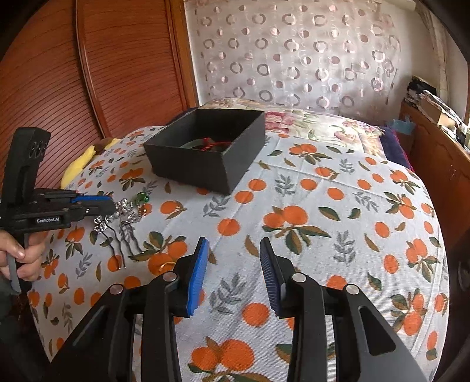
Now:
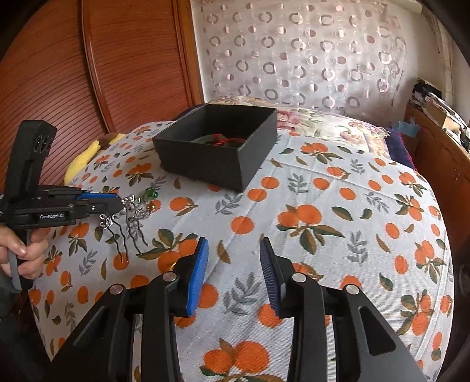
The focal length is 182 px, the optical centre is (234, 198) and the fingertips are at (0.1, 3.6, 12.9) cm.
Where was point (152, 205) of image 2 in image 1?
[144, 209]
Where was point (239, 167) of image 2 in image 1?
[225, 171]
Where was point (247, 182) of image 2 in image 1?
[234, 185]
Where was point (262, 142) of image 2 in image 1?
[249, 145]
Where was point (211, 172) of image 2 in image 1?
[199, 176]
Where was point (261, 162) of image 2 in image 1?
[248, 165]
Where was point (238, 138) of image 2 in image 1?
[226, 142]
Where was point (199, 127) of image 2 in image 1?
[190, 132]
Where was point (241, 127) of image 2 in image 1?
[234, 130]
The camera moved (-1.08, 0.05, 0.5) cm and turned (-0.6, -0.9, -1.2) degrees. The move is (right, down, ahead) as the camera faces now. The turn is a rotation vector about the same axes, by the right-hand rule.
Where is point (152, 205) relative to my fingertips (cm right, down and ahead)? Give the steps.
In image 1: (144, 209)
Lens distortion: small
Without the rotation = (144, 209) rotated by (0.6, 0.9, 1.2) degrees = (147, 205)
Shift in x = 147 − 152 = -5 px, too small to triangulate
Depth by eye ≈ 20.0 cm
Right of the camera ≈ -9.7 cm
Down from the camera ≈ 0.9 cm
Offset = (right, down, depth) − fingertips = (-9.7, 0.9, 20.0) − (0.1, 3.6, 12.9) = (-9.8, -2.7, 7.1) cm
Between the fingers? no
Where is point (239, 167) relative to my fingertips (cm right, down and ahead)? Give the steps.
In image 1: (225, 171)
Lens distortion: small
Without the rotation = (225, 171) rotated by (0.6, 0.9, 1.2) degrees = (228, 169)
Shift in x = 228 − 239 = -11 px
Pixels from centre = 228 − 234 = -6 px
Depth = (focal length × move right − pixels from centre × move ahead) / shift = (182 × (-1.08) − (-6) × 0.5) / (-11) = (-196.56 − (-3)) / (-11) = -193.56 / (-11) = 17.6 cm
Right of the camera = (x − centre x) × depth / focal length = (239 − 234) × 17.6 / 182 = 0.5 cm
Down from the camera = (y − centre y) × depth / focal length = (167 − 198) × 17.6 / 182 = -3.0 cm
Offset = (right, down, depth) − fingertips = (0.5, -3.0, 17.6) − (0.1, 3.6, 12.9) = (0.4, -6.6, 4.7) cm
Between the fingers? no
